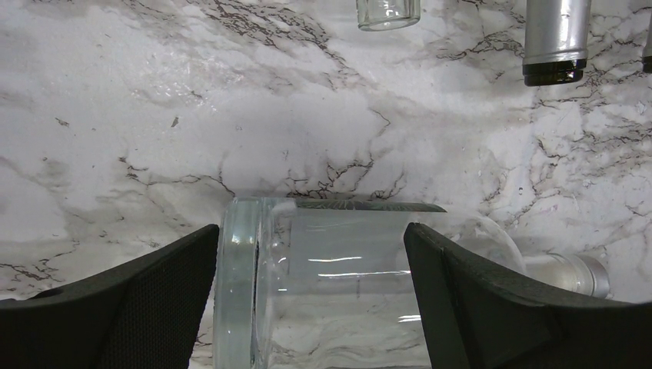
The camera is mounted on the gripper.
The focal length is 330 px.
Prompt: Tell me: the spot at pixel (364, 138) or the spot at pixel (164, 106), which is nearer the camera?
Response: The spot at pixel (164, 106) sits closer.

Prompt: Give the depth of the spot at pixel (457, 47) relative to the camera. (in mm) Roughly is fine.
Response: Approximately 211 mm.

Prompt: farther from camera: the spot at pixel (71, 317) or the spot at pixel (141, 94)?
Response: The spot at pixel (141, 94) is more distant.

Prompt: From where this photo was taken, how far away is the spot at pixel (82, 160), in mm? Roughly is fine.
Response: It's roughly 180 mm from the lens.

